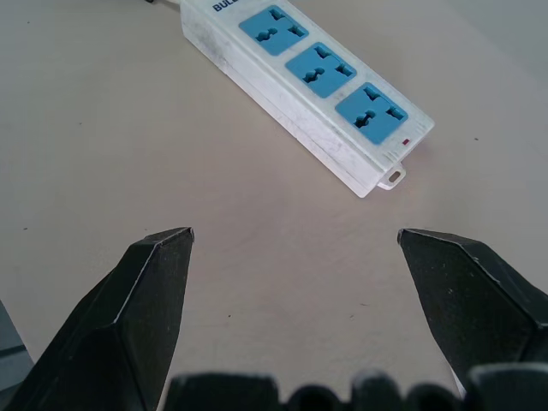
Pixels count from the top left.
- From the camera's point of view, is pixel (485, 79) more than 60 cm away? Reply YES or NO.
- NO
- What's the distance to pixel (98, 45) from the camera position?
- 22.9 cm
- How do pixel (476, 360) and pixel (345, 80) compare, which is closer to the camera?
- Pixel (476, 360)
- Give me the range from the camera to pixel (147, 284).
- 7.0 cm
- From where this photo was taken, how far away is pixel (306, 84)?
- 19.9 cm
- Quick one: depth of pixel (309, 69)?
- 20.4 cm
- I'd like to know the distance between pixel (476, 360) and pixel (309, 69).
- 17.7 cm
